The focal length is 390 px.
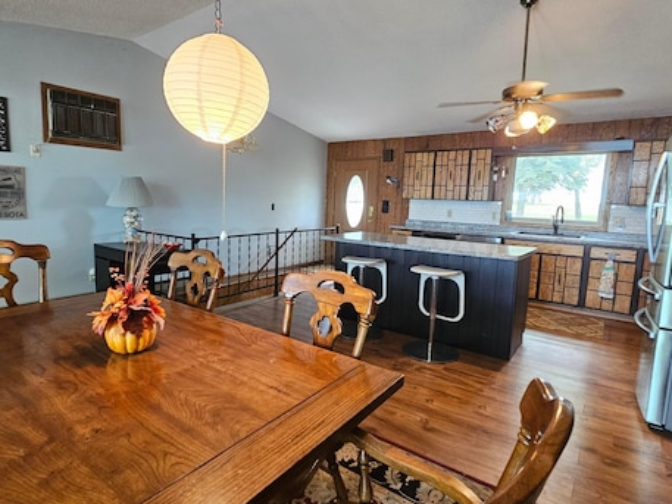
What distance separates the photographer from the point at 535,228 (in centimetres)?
545

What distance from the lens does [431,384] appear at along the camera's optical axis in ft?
9.30

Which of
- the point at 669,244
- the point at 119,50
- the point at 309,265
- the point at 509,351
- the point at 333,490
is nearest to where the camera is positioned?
the point at 333,490

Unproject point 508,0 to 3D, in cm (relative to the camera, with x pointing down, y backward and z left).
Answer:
(-190, -296, -130)

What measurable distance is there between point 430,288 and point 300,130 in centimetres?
436

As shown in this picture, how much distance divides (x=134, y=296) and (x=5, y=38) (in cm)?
390

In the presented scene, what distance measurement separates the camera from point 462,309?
3201 mm

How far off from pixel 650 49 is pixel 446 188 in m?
3.00

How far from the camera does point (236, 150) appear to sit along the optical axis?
5587 millimetres

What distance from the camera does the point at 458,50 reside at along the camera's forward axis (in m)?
3.74

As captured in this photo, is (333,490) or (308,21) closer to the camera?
(333,490)

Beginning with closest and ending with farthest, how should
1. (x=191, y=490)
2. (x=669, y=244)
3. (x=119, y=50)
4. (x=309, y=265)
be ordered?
(x=191, y=490) < (x=669, y=244) < (x=119, y=50) < (x=309, y=265)

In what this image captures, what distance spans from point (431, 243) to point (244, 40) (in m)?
2.92

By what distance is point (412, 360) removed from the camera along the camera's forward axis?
127 inches

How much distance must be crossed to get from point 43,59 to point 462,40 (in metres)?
4.11

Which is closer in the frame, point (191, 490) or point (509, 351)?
point (191, 490)

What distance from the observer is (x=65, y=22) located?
3.68 m

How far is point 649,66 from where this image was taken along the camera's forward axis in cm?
359

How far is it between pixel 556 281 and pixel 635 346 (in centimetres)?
124

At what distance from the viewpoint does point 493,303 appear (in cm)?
334

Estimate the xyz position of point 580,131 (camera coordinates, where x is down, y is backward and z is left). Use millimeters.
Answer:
(-1542, -5042, -3112)

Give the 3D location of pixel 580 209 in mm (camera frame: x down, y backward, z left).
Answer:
(-562, -5197, -3197)

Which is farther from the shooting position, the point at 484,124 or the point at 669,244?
the point at 484,124
